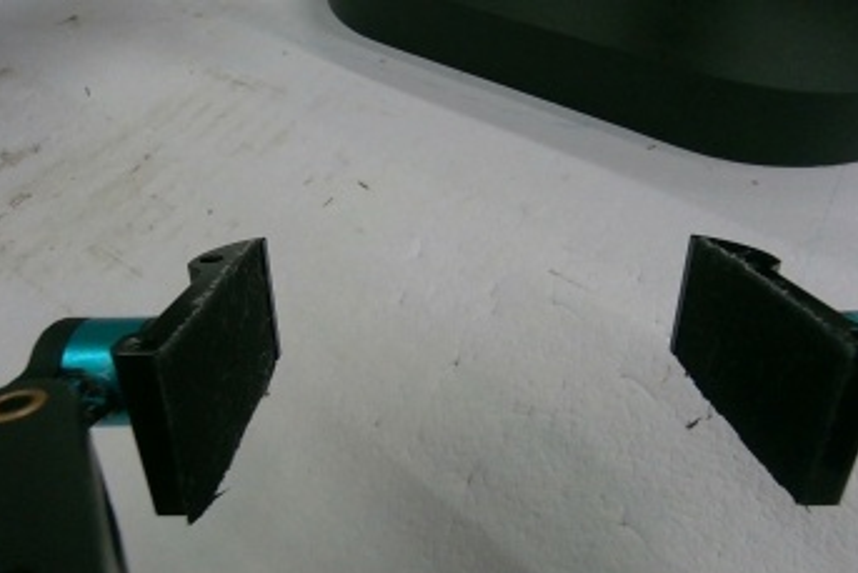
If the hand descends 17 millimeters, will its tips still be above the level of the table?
Yep
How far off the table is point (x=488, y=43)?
16 millimeters
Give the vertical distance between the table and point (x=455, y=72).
0 millimeters
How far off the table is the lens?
136 millimeters
